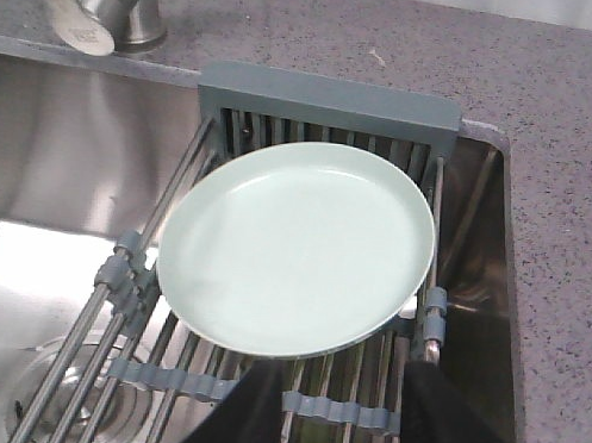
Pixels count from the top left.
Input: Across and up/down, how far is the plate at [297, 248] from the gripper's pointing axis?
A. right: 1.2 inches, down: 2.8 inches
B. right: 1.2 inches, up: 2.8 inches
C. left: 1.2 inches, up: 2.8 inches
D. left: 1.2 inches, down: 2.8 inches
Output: D
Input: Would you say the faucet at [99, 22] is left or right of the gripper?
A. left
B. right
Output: A
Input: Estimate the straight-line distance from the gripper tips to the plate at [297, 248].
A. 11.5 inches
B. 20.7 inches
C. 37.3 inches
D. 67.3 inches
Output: A
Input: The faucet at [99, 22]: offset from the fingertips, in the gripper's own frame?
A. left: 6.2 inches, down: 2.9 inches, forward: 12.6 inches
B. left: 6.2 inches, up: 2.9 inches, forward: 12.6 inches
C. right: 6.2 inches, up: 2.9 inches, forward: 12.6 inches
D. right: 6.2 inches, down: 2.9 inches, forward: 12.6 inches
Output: B
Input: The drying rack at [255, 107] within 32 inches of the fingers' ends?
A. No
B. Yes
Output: B
